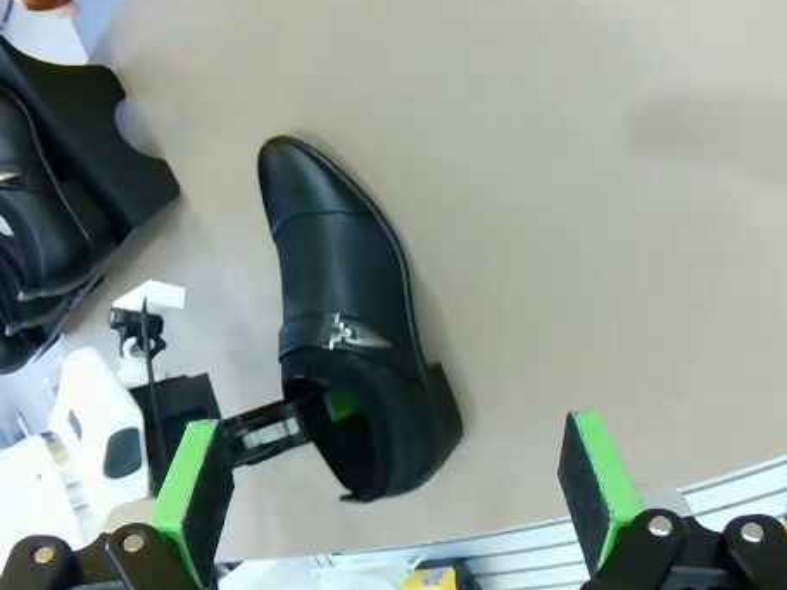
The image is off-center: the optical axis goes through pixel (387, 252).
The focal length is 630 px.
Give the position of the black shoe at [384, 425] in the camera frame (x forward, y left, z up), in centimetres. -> [41.2, 0.2, -11.7]
